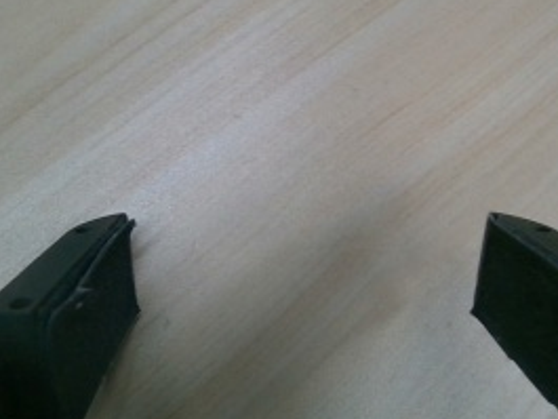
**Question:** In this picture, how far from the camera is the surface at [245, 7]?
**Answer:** 125 millimetres

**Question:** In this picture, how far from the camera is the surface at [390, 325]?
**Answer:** 115 millimetres

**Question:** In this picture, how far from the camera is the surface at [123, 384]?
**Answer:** 98 millimetres

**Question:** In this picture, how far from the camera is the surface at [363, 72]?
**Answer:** 129 millimetres

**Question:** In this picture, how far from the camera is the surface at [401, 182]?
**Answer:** 125 millimetres

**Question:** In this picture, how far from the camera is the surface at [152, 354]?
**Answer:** 100 millimetres

